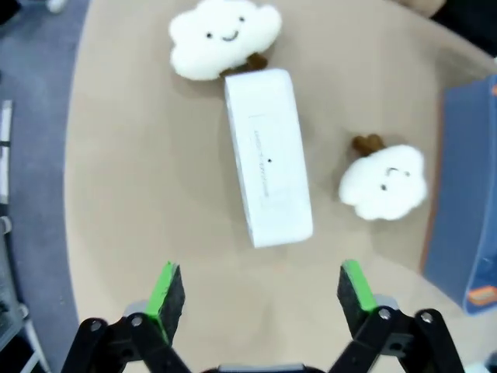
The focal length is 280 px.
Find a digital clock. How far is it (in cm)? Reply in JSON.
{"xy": [268, 167], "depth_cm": 19.8}
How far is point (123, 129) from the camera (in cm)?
24.6
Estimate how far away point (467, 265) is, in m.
0.226
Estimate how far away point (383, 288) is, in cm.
30.8
